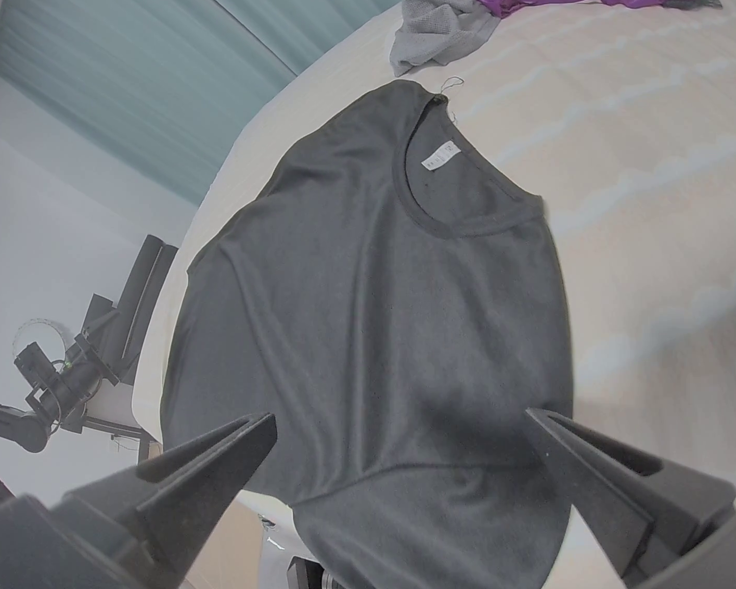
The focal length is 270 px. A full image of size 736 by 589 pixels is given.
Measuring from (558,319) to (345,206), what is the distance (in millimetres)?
213

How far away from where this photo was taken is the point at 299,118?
55.7 cm

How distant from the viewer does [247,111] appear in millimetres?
1475

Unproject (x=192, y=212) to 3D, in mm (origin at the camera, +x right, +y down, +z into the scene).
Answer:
(-1705, -770, 2296)

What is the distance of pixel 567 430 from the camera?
6.4 centimetres

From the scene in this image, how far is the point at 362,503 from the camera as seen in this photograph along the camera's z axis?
13.6 centimetres

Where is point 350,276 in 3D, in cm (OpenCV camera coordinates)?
(-1.4, -1.5, 21.7)

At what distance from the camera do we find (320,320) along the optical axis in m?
0.22

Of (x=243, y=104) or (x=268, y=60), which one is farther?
(x=243, y=104)

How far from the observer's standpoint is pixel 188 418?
33.7 centimetres

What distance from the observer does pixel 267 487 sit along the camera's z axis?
194mm

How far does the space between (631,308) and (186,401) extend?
19.92 inches

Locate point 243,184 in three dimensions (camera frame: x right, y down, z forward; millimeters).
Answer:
(-313, -267, 611)

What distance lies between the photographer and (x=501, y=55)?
0.21 meters

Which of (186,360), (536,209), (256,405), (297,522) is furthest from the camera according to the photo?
(186,360)

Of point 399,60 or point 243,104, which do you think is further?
point 243,104

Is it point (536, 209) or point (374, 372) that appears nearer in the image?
point (536, 209)

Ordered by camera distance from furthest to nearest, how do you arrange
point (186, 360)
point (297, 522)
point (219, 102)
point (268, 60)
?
point (219, 102) > point (268, 60) > point (186, 360) > point (297, 522)

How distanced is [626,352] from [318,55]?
68.31 inches

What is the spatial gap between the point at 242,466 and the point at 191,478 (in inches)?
0.93

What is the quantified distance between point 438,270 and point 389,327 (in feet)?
0.16

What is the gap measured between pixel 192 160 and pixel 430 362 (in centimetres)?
252.0

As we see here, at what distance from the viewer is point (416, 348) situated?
0.516ft
